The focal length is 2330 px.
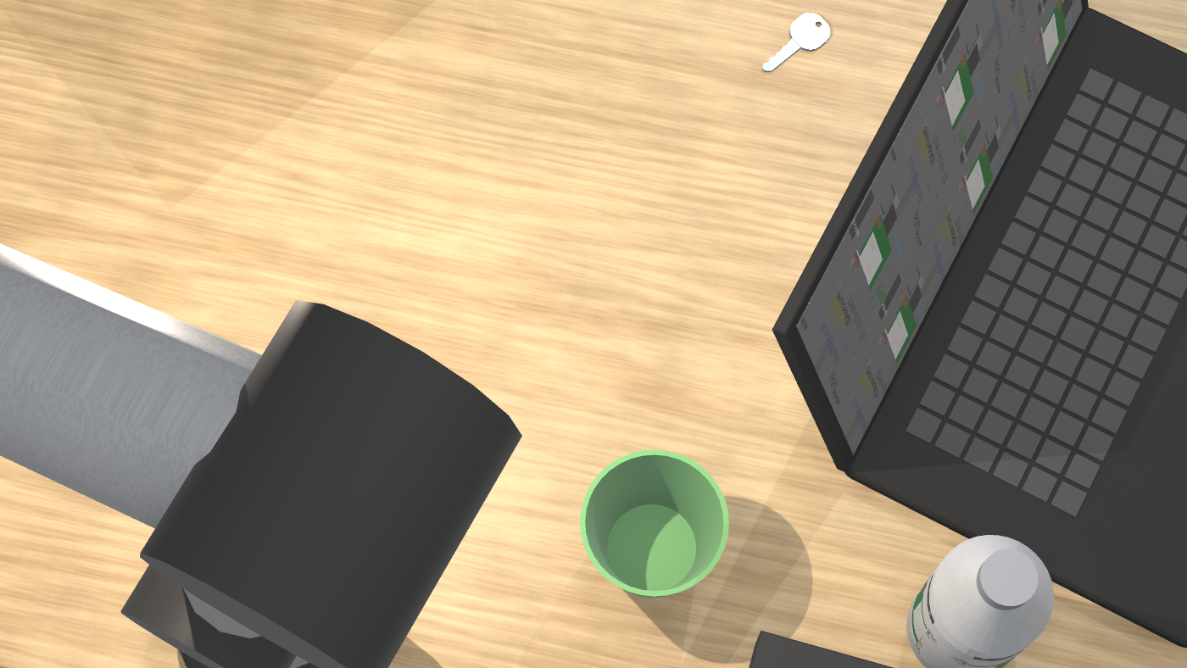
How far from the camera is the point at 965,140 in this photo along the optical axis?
134.2 cm

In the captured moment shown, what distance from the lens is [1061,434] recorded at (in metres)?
1.39

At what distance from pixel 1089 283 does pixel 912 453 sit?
6.04 inches

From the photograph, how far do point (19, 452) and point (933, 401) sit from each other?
707 mm

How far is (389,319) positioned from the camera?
1421 millimetres

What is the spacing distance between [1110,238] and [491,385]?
38.7cm

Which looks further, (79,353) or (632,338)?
(632,338)

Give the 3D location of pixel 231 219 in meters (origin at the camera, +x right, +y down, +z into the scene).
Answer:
(-0.224, -0.071, 1.440)

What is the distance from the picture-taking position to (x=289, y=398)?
2.476ft

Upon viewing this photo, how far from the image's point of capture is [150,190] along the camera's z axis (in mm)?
1445

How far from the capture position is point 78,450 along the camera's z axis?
0.79 meters

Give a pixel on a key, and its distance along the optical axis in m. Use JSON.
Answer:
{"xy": [801, 39], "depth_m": 1.468}

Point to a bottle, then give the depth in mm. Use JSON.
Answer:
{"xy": [981, 605], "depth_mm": 1227}

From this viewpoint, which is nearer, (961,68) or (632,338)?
(961,68)

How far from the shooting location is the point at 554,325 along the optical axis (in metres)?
1.42

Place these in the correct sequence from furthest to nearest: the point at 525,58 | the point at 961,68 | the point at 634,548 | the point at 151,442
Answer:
the point at 525,58
the point at 634,548
the point at 961,68
the point at 151,442

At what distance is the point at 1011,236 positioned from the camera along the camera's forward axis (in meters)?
1.42

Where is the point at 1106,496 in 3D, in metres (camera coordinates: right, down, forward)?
(0.303, 0.096, 1.376)

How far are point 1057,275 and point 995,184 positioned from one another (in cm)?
6.8
